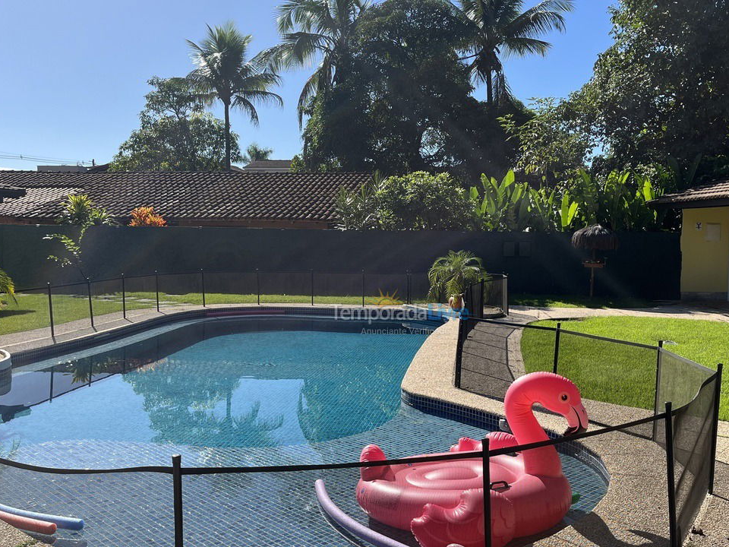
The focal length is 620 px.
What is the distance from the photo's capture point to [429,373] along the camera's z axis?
862 centimetres

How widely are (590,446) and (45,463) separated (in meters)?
5.51

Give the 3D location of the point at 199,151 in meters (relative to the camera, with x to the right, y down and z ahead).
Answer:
(-12.69, -9.41, 48.52)

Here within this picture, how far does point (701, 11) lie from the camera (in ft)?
58.3

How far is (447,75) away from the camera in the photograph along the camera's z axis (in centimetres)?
3585

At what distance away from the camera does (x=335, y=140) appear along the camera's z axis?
36.7 metres

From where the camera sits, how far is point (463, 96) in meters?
35.9

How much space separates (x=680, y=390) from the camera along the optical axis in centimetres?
498

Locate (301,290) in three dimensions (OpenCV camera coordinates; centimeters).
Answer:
(-186, 51, 1861)

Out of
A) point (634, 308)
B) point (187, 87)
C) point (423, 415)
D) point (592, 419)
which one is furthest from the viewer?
point (187, 87)

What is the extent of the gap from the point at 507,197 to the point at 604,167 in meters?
4.92

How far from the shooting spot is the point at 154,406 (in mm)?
8704

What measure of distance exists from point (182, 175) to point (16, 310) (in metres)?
15.9

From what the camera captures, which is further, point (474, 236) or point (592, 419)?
point (474, 236)

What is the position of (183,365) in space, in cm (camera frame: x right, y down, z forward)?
(-317, 161, 1108)

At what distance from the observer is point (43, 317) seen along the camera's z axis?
13755 millimetres

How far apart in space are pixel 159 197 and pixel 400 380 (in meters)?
20.0

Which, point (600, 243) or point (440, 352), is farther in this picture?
point (600, 243)

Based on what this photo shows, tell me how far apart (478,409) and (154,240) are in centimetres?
1654

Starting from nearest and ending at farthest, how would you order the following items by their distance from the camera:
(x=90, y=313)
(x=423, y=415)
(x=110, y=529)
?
1. (x=110, y=529)
2. (x=423, y=415)
3. (x=90, y=313)

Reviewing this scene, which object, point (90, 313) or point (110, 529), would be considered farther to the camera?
point (90, 313)

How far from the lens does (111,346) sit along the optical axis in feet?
39.8

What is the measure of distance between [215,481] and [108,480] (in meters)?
0.64
